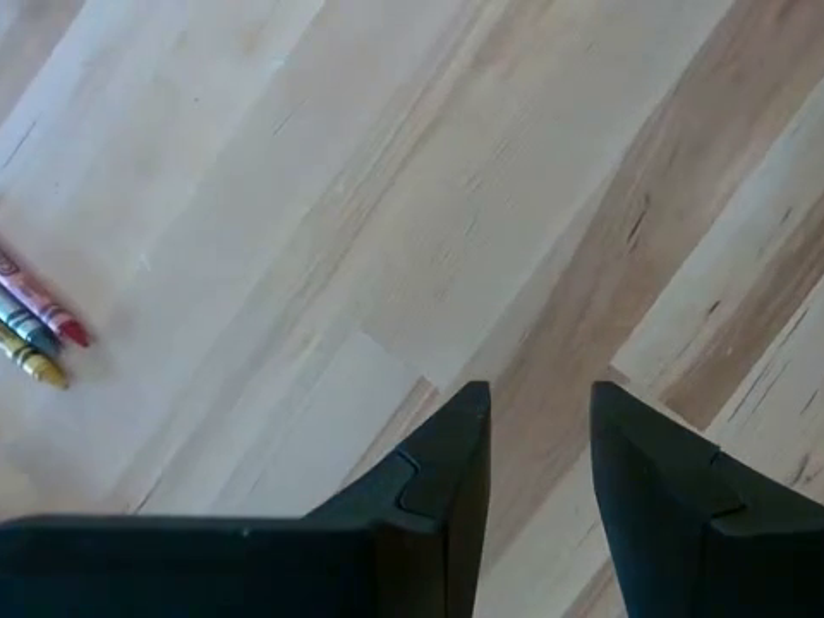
Forward gap along the tool axis between gripper tips and the yellow crayon near (4,335)?
(A) 116 mm (B) 72 mm
A
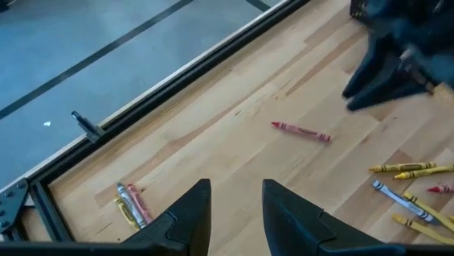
Forward gap along the tool axis between gripper tips and the yellow crayon near (450,168)?
(A) 233 mm (B) 477 mm (C) 976 mm (D) 114 mm
A
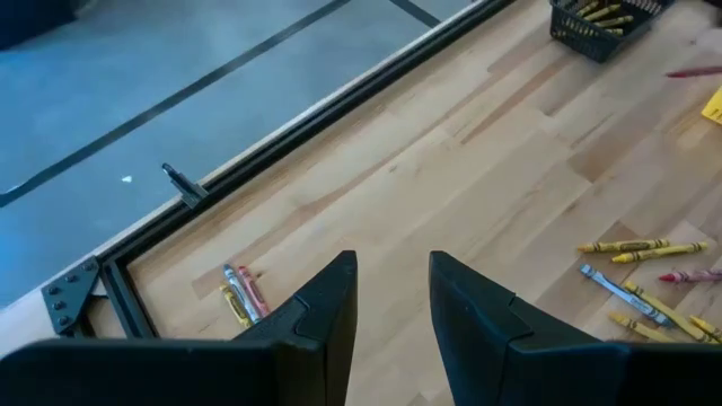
Forward gap along the tool axis between gripper tips and the yellow crayon near (695,247)?
(A) 88 mm (B) 231 mm (C) 373 mm (D) 143 mm
B
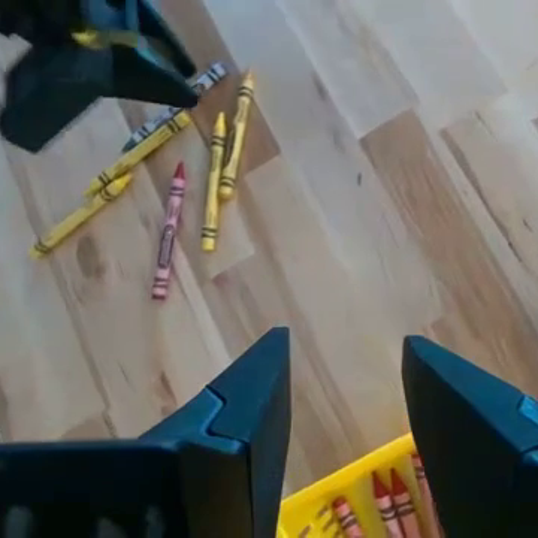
Forward gap along the tool axis between gripper tips and the yellow tray near (302,516)?
(A) 149 mm (B) 83 mm (C) 46 mm (D) 25 mm
B
